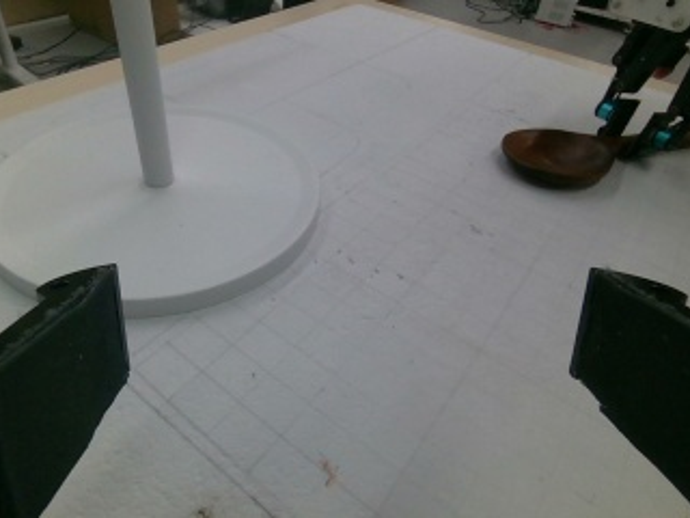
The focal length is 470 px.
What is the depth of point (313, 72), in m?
0.476
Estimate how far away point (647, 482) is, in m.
0.191
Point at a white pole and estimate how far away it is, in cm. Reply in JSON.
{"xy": [152, 108], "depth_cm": 26.4}
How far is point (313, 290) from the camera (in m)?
0.255
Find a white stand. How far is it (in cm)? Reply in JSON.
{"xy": [199, 238], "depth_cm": 26.4}
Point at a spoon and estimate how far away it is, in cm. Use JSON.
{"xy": [563, 158], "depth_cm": 36.7}
